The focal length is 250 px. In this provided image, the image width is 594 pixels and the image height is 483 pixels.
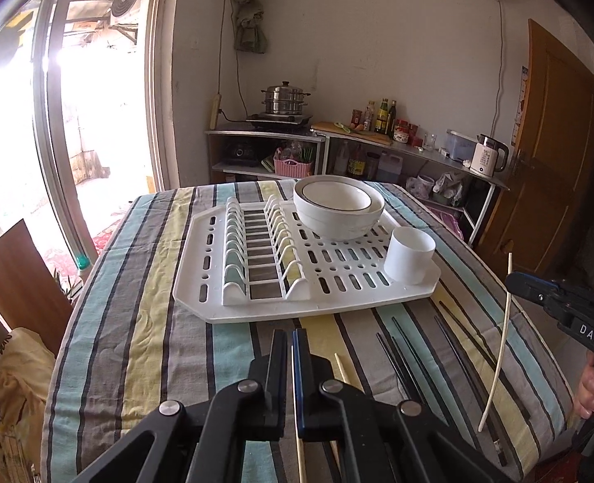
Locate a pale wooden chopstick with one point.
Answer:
(303, 476)

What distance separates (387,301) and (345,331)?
0.233 feet

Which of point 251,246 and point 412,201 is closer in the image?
point 251,246

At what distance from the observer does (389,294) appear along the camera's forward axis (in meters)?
0.323

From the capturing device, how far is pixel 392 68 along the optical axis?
4.340ft

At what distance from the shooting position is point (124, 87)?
1.641 m

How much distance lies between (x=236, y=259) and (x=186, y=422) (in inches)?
11.98

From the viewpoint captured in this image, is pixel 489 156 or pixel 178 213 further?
pixel 489 156

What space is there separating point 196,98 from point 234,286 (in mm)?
1387

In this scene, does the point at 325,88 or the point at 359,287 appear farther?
the point at 325,88

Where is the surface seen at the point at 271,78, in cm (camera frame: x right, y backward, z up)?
(-17.4, -156.6, 120.5)

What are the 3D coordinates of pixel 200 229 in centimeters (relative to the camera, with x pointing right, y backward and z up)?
(-17.2, -42.8, 2.4)

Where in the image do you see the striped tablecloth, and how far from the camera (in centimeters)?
[138, 336], 24.2 centimeters

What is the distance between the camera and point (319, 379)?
3.22 inches

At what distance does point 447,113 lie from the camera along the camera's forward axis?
4.411 feet

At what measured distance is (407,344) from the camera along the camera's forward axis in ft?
0.877

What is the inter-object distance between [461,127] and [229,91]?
5.226 ft

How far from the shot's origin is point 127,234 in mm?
420

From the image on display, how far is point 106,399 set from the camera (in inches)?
6.59
